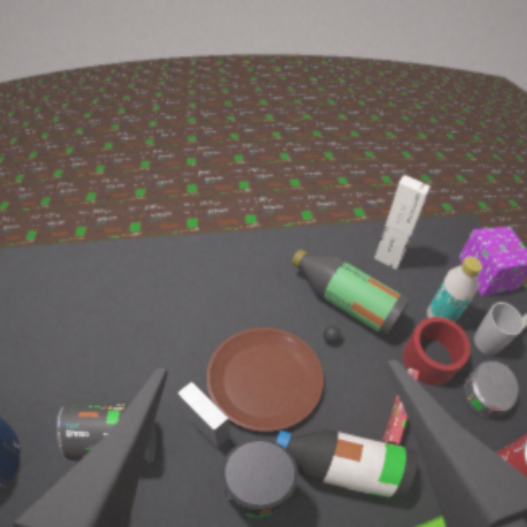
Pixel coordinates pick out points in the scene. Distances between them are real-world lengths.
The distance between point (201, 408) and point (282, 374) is 15 cm.
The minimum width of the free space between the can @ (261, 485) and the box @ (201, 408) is 4 cm.
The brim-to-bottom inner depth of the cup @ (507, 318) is 7 cm.
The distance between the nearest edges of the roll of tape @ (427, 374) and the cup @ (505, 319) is 4 cm.
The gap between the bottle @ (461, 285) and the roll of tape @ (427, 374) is 2 cm.
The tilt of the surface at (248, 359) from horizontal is 0°.
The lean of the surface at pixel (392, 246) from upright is 0°.
